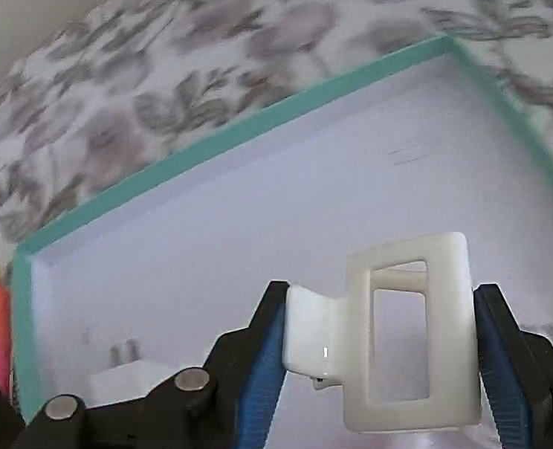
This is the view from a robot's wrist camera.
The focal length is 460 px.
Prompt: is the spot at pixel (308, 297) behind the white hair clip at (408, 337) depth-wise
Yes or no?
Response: No.

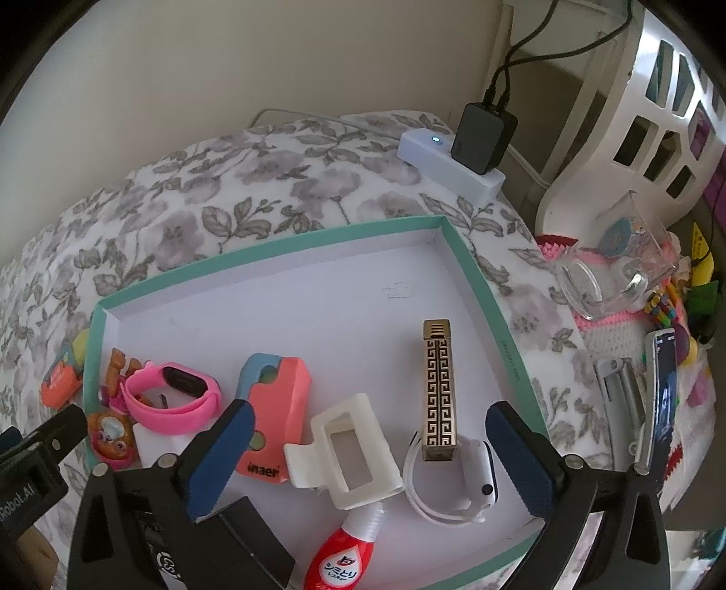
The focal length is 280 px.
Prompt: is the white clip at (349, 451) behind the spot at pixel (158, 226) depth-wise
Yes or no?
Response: No.

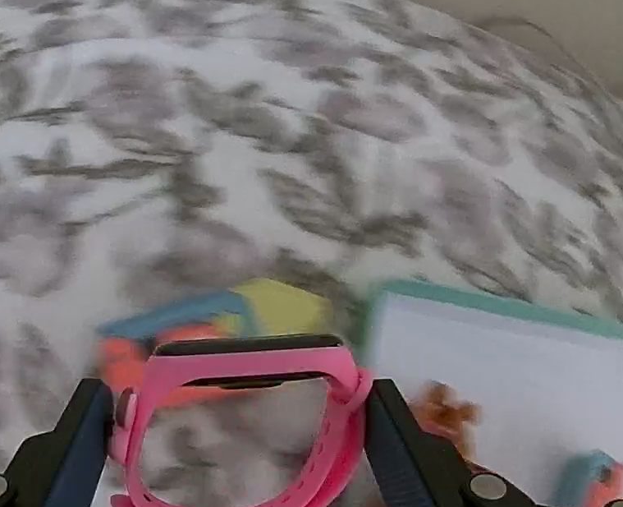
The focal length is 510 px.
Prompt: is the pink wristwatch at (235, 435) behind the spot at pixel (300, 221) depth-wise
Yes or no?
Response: No.

